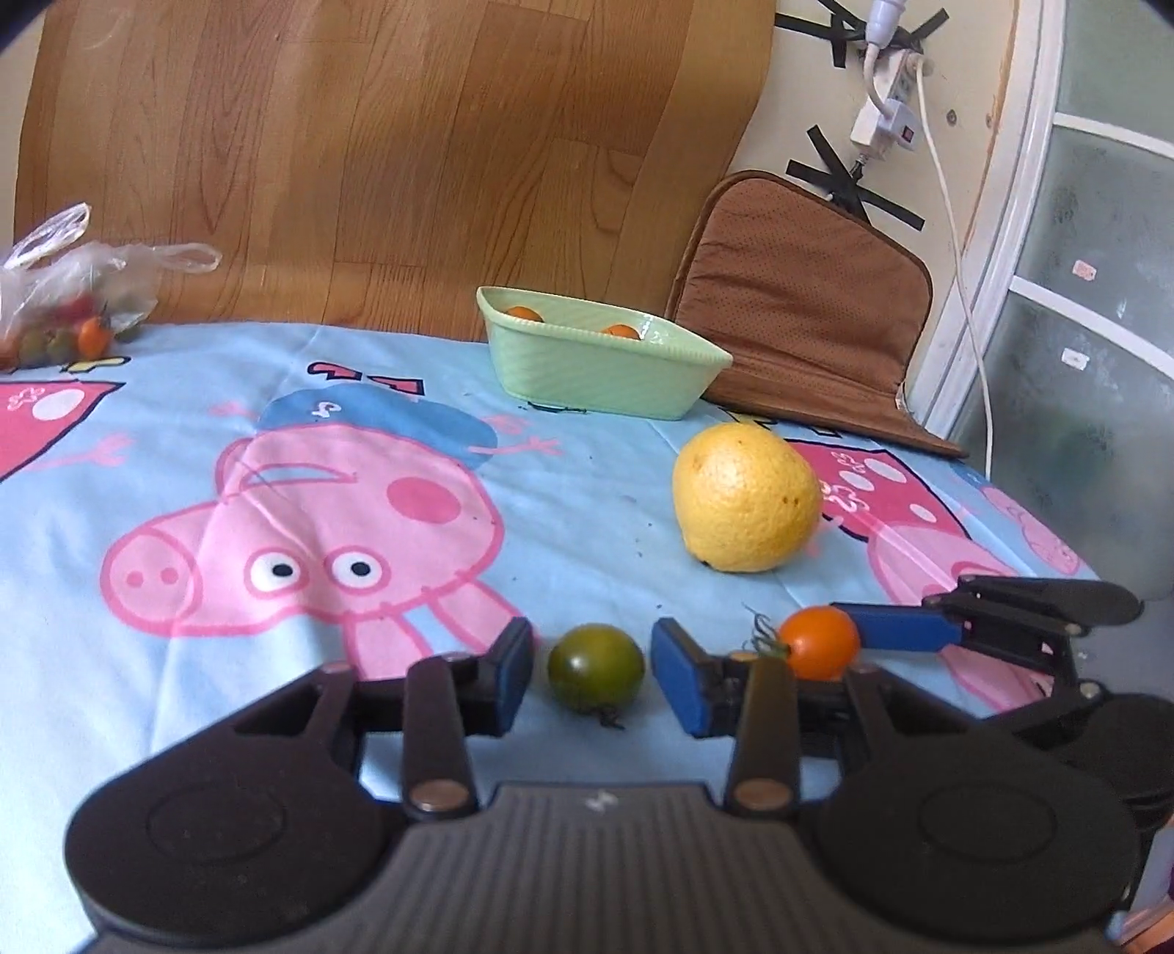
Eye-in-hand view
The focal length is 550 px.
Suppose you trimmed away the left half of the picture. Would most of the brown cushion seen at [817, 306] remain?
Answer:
Yes
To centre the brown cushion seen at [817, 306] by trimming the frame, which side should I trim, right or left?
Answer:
Left
